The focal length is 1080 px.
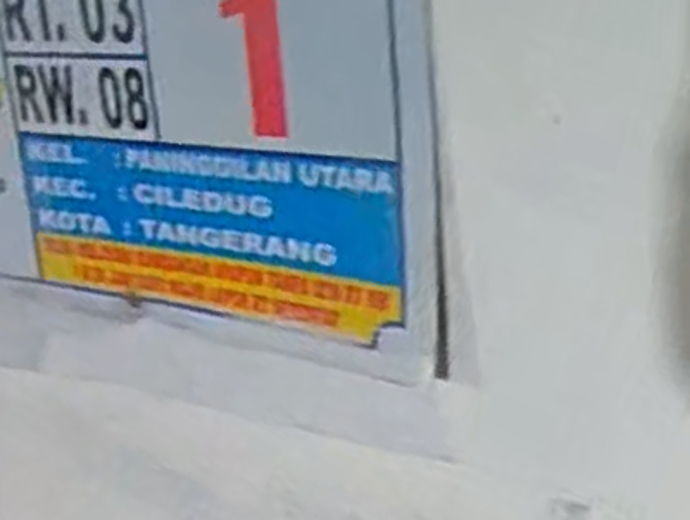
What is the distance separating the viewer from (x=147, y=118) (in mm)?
350

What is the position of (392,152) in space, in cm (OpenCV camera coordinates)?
(1.3, -3.1, 30.8)

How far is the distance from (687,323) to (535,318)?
0.154 feet

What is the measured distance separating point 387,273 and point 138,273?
102 millimetres

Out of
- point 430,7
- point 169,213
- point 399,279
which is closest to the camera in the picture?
point 430,7

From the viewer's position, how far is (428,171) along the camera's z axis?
308 millimetres

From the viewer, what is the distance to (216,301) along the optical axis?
368mm

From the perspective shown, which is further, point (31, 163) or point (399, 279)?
point (31, 163)

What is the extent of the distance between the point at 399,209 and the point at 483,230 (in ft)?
0.081

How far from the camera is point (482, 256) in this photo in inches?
12.44

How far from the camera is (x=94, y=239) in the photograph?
0.383 meters

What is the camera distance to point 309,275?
13.42 inches

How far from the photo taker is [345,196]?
0.323 meters

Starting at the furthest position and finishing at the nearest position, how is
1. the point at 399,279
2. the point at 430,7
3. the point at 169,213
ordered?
the point at 169,213, the point at 399,279, the point at 430,7

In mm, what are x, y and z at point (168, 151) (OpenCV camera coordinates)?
(-58, -36, 353)

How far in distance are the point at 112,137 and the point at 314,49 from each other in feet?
0.295

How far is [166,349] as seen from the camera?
1.307 feet

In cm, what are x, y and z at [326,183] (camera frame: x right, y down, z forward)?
(-0.5, -2.3, 32.4)

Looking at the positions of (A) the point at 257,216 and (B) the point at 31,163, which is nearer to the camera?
(A) the point at 257,216

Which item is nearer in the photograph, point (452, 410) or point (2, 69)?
point (452, 410)

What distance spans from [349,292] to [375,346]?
0.018 metres

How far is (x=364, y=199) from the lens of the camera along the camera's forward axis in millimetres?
320

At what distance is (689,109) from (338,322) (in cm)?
12.3
